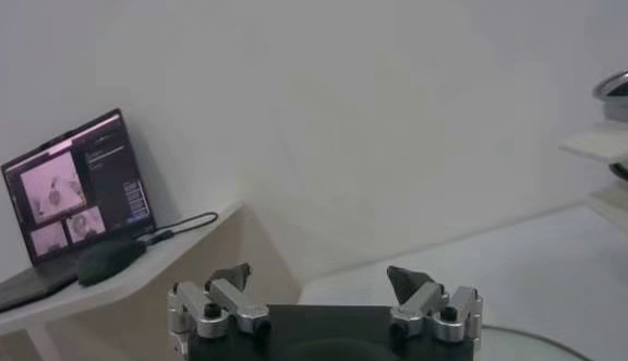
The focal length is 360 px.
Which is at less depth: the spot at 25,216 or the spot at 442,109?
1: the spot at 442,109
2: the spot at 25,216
1
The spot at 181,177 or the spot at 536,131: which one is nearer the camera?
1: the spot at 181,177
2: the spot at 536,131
2
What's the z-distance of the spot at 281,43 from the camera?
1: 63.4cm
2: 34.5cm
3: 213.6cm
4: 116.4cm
1
